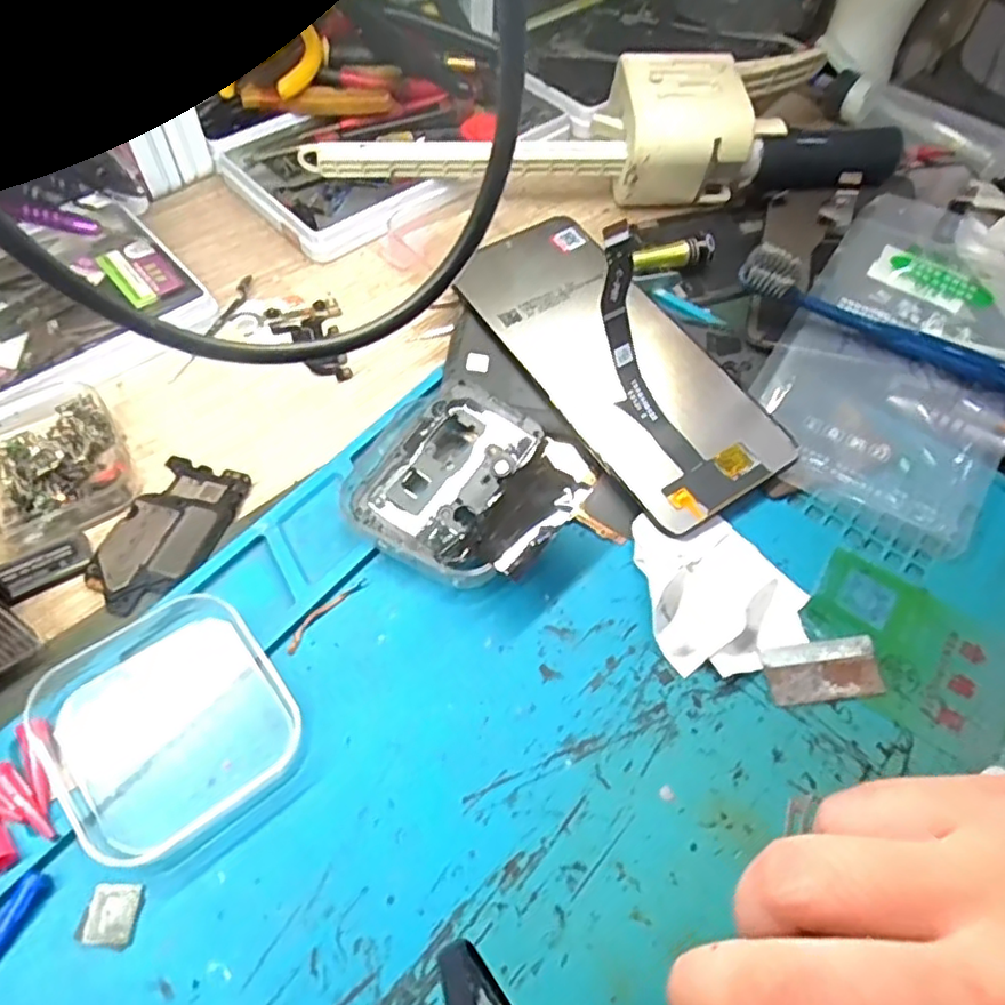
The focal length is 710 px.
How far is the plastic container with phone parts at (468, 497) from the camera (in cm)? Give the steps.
Opposite edges: (380, 433), (548, 542)
Actual size ≈ 7.3 cm
Size in the image = sqrt((548 - 380)^2 + (542 - 433)^2) = 200 px
Distance = focal length * actual size / size in the image = 710 * 7.3 / 200 = 25.9 cm
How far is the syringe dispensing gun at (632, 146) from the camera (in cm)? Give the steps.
Opposite edges: (298, 150), (903, 150)
Actual size ≈ 30.6 cm
Size in the image = 903 - 298 = 605 px
Distance = focal length * actual size / size in the image = 710 * 30.6 / 605 = 35.9 cm
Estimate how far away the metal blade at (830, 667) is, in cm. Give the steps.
Opposite edges: (766, 679), (878, 664)
Actual size ≈ 3.8 cm
Size in the image = sqrt((878 - 766)^2 + (679 - 664)^2) = 113 px
Distance = focal length * actual size / size in the image = 710 * 3.8 / 113 = 23.9 cm
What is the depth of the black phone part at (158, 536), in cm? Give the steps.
Opposite edges: (225, 470), (110, 614)
Actual size ≈ 6.8 cm
Size in the image = sqrt((225 - 110)^2 + (614 - 470)^2) = 184 px
Distance = focal length * actual size / size in the image = 710 * 6.8 / 184 = 26.2 cm
